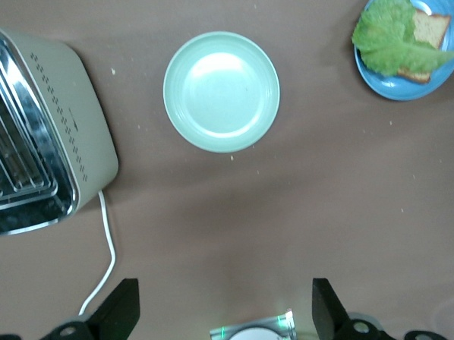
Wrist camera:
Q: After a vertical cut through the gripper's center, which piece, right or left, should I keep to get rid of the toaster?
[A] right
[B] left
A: A
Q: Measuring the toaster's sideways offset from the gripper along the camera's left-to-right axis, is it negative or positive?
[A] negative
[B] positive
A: A
